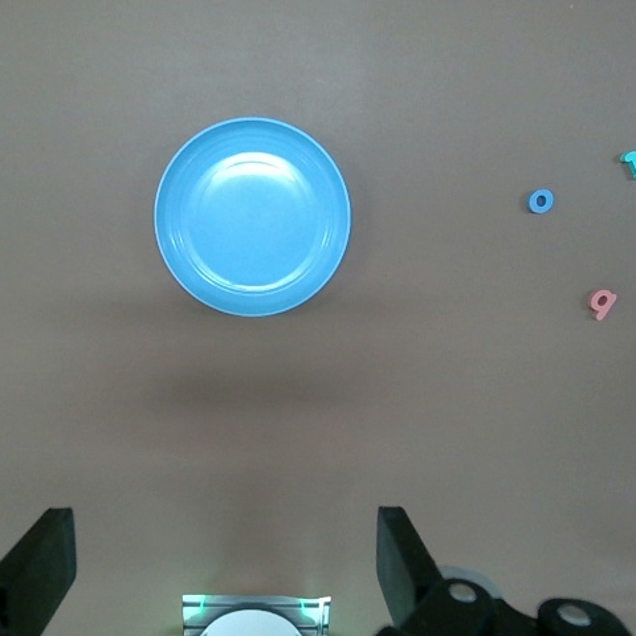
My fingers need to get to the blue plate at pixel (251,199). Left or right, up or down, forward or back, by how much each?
Right: 0.1 centimeters, up: 15.8 centimeters and forward: 38.2 centimeters.
